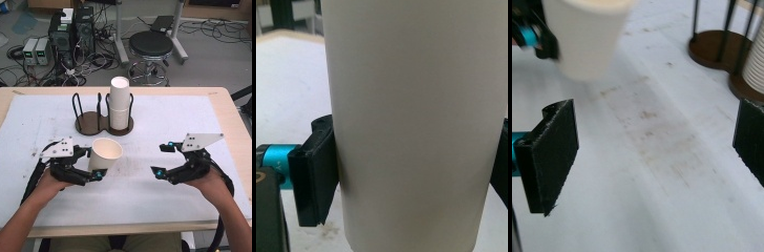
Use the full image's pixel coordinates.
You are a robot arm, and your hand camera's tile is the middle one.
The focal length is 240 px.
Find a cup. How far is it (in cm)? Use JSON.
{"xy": [416, 123], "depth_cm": 6.5}
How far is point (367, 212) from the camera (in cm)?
8.4
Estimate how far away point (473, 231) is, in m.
0.09
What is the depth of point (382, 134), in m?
0.07
